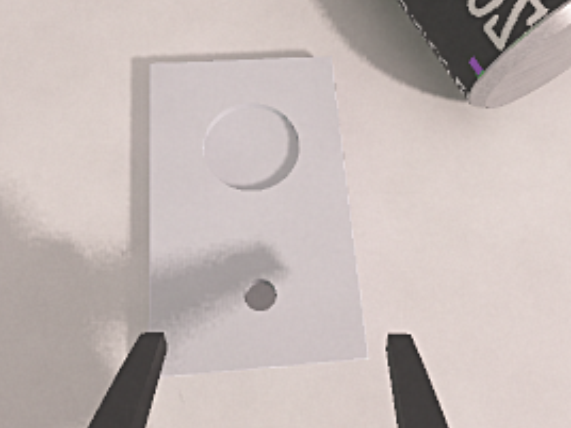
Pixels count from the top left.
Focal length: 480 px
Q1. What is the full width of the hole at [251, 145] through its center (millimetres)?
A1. Approx. 36 millimetres

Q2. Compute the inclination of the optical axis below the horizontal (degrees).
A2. Approx. 73°

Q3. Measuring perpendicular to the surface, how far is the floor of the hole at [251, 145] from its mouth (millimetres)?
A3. Approx. 4 millimetres

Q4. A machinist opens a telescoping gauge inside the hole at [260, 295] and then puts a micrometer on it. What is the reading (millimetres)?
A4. Approx. 11 millimetres

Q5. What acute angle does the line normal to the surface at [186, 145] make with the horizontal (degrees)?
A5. Approx. 90°

